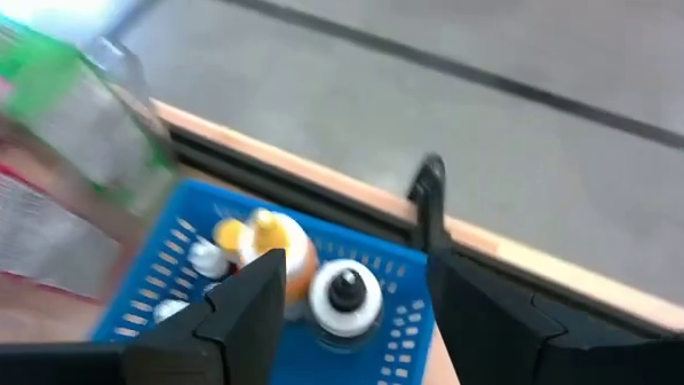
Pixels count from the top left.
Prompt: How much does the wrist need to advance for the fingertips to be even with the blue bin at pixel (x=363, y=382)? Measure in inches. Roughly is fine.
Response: Something like 3 in.

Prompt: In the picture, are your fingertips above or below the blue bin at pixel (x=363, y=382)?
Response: In the picture, the fingertips are above the blue bin at pixel (x=363, y=382).

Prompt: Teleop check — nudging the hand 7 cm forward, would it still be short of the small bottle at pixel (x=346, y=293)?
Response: Nope.

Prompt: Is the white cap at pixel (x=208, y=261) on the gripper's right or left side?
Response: Pretty sure it's left.

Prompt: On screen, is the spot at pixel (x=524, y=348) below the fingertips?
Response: Yep.

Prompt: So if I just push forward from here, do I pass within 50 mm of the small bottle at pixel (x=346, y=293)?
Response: Yep.

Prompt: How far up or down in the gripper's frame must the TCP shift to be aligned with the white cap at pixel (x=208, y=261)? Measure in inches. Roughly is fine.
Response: Go 2 in down.

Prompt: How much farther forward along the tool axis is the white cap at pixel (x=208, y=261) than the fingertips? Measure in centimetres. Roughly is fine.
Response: 9 cm from the fingertips.

